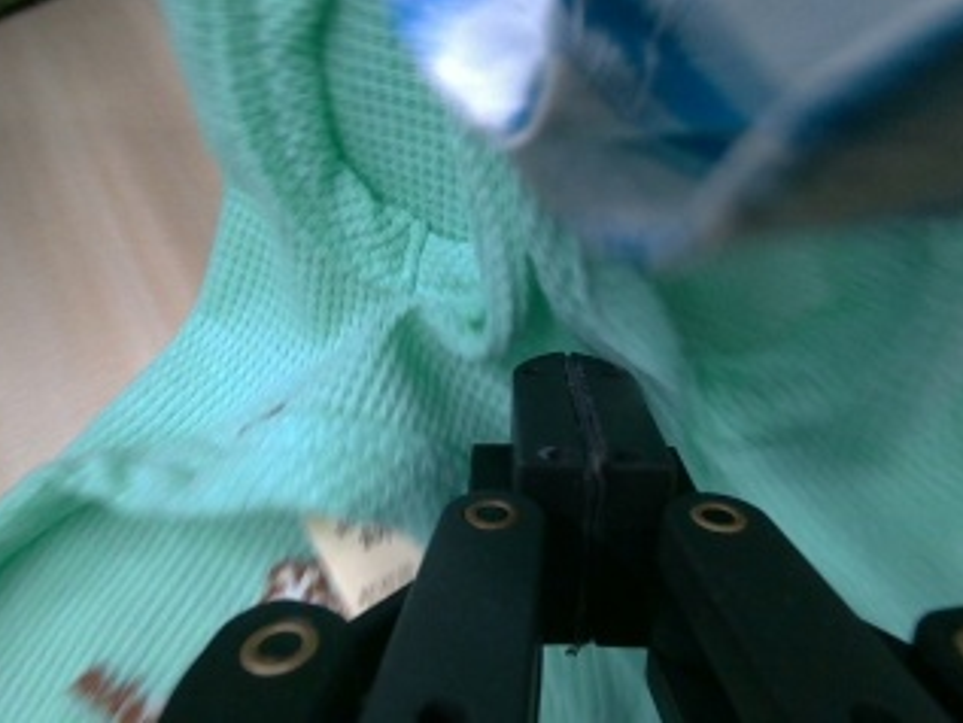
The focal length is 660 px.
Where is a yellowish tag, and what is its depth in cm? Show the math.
Position in the image: (369, 557)
Endpoints: (327, 571), (404, 534)
Apparent size = √((404 − 327)² + (571 − 534)²) = 85 px
True size ≈ 1.2 cm
Distance = focal length × true size ÷ apparent size = 660 × 1.2 ÷ 85 = 9.3 cm
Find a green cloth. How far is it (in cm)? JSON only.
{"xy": [815, 350], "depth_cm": 10.9}
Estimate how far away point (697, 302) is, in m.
0.110
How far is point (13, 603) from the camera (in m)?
0.098
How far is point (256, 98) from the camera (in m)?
0.106
